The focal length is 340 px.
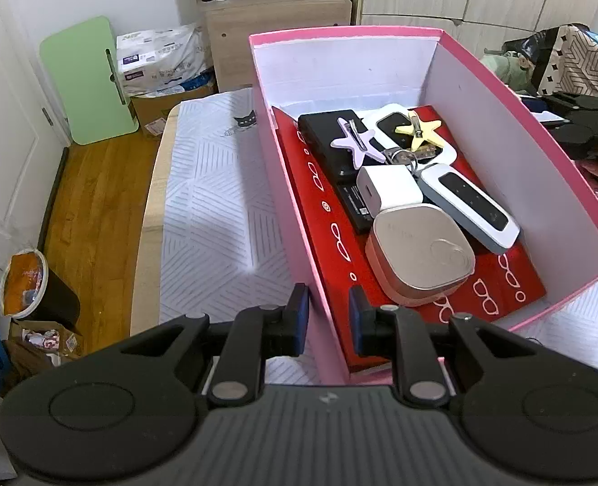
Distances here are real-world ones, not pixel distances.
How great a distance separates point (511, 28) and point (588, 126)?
1.068 m

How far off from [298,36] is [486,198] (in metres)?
0.227

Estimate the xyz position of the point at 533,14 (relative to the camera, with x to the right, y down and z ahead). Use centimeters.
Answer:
(87.3, -84.4, 81.5)

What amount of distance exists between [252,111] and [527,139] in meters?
0.286

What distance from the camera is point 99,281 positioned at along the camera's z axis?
103.2cm

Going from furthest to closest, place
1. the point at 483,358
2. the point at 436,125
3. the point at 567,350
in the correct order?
the point at 436,125 > the point at 567,350 > the point at 483,358

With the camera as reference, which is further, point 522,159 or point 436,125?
point 436,125

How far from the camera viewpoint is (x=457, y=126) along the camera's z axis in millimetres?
312

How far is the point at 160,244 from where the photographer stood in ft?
0.916

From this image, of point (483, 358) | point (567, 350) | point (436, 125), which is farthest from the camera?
point (436, 125)

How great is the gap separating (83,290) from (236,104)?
3.292 ft

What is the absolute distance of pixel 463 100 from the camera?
0.948 ft

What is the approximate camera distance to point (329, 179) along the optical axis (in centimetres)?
28.9

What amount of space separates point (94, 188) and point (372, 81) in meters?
1.315

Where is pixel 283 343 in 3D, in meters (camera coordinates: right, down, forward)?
(-0.005, 0.030, 0.097)

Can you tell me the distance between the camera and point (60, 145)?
4.196 feet

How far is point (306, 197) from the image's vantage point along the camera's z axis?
0.863 ft

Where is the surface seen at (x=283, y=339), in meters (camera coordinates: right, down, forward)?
(-0.005, 0.028, 0.096)

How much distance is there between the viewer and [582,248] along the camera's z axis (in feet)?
0.600

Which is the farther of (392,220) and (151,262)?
(151,262)

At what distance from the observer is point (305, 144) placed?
12.15 inches

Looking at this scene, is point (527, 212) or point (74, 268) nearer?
point (527, 212)

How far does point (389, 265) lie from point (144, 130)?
1376mm
